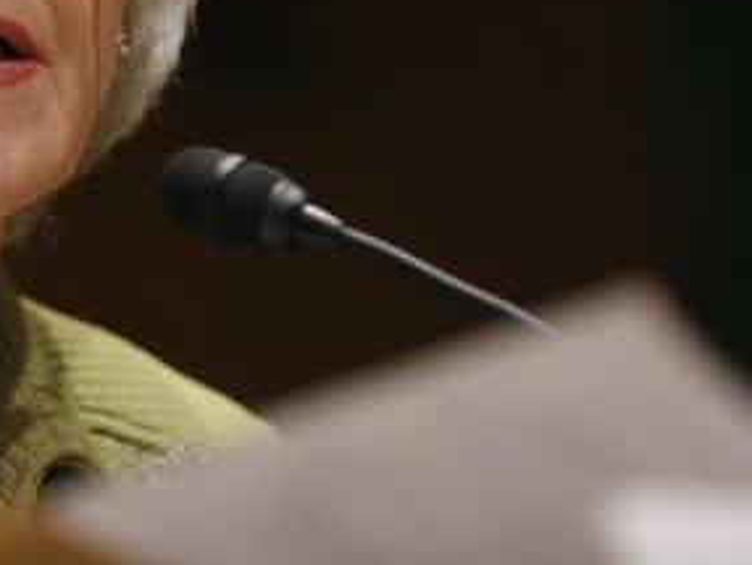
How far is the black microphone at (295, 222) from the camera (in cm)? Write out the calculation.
Edges: (162, 206), (546, 324)
True size across the view ≈ 10.2 cm
Size in pixels = sqrt((546 - 162)^2 + (324 - 206)^2) = 402 px
Focal length ≈ 10680 px
Distance = focal length * true size / size in pixels = 10680 * 10.2 / 402 = 271.0 cm
